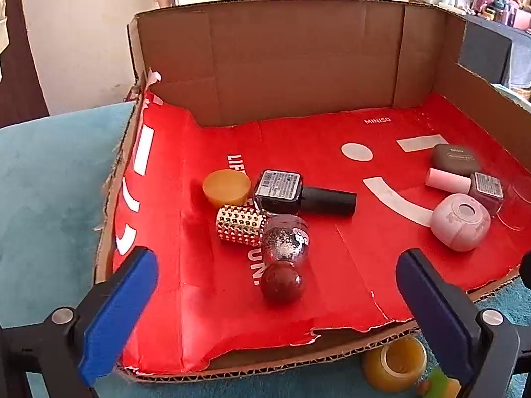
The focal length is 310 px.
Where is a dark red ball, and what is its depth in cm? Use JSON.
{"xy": [282, 282], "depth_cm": 16.6}
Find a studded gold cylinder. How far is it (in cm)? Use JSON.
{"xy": [241, 224], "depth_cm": 20.0}
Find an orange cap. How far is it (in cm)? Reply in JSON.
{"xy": [226, 187], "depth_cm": 23.4}
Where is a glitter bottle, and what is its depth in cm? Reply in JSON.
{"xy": [287, 239], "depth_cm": 18.4}
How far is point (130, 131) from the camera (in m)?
0.21
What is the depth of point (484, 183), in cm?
23.1
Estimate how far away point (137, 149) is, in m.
0.23
